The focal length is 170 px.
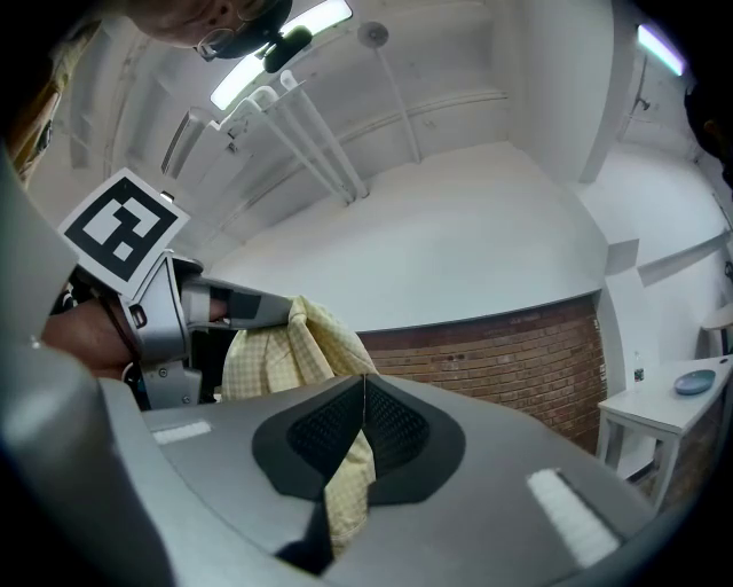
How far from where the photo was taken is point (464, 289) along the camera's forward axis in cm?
102.1

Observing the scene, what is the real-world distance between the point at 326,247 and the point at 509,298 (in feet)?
5.155

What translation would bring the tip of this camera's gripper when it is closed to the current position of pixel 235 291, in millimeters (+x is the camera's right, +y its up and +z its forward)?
(-95, 53, 9)

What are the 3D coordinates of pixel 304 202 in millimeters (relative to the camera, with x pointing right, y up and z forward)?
(-821, 1168, 2046)

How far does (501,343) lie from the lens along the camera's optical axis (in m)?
0.926

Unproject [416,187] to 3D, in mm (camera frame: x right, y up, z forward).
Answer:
(460, 970, 1438)

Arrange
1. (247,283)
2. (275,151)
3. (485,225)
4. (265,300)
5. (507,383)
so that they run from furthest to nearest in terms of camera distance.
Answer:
(247,283), (275,151), (485,225), (507,383), (265,300)

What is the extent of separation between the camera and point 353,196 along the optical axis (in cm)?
172.0

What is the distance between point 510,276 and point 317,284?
59.61 inches

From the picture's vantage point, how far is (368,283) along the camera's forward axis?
1342mm

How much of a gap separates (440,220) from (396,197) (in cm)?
50.9

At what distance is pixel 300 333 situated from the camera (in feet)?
0.455

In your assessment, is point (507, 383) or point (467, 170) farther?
point (467, 170)

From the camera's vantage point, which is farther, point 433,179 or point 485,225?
point 433,179

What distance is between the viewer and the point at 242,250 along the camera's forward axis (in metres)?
2.690

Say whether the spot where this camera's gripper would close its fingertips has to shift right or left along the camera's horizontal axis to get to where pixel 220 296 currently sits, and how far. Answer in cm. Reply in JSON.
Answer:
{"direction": "left", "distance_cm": 10.4}

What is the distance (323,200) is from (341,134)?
2.648 feet

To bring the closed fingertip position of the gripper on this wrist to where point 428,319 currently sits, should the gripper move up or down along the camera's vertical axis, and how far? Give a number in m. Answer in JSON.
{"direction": "down", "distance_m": 0.125}

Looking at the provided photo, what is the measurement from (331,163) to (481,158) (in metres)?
1.532

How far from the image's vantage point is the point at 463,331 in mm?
1057

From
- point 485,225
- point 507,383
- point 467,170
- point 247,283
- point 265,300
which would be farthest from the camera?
point 247,283

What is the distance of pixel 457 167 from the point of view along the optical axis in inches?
51.72

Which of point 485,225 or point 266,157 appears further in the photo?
point 266,157

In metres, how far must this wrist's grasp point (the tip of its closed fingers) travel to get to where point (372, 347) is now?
1.249

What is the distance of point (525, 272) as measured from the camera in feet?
2.847

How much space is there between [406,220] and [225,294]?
4.787 feet

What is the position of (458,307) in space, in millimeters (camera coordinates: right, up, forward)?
(573, -101, 1005)
